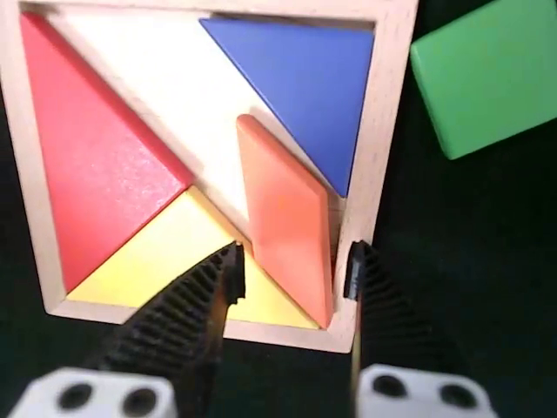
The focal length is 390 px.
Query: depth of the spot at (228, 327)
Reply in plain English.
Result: It's 149 mm away.
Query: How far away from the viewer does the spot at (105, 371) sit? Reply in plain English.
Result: Roughly 81 mm.
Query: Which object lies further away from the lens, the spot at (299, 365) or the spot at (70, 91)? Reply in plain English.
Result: The spot at (299, 365) is farther.
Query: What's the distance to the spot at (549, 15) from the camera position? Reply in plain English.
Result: 98 mm or so.
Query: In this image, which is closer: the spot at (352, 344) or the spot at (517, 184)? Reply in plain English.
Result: The spot at (517, 184) is closer to the camera.
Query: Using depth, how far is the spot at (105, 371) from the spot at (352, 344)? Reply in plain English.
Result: roughly 92 mm
